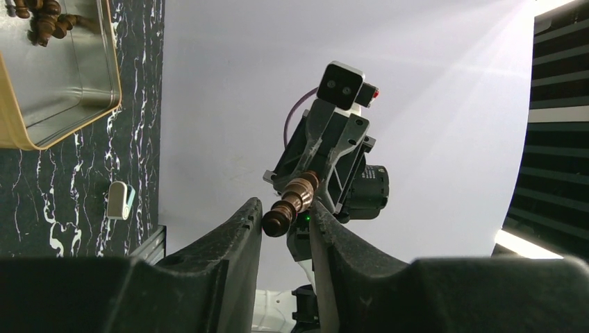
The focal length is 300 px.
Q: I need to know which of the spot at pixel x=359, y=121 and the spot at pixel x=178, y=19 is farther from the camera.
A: the spot at pixel x=178, y=19
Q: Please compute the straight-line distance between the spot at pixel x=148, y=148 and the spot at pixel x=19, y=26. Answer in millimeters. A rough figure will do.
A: 392 mm
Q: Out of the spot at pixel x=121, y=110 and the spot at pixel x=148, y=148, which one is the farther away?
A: the spot at pixel x=148, y=148
